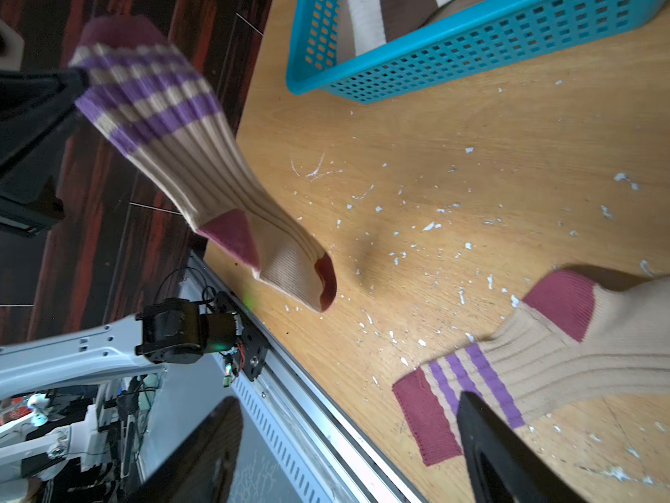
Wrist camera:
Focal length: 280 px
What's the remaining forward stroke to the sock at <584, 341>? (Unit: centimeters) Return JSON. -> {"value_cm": 9.5}
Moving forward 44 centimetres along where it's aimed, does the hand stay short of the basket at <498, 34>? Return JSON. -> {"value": false}
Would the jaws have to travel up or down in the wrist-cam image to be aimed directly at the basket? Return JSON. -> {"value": "up"}
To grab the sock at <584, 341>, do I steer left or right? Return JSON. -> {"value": "right"}
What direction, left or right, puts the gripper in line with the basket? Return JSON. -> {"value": "right"}
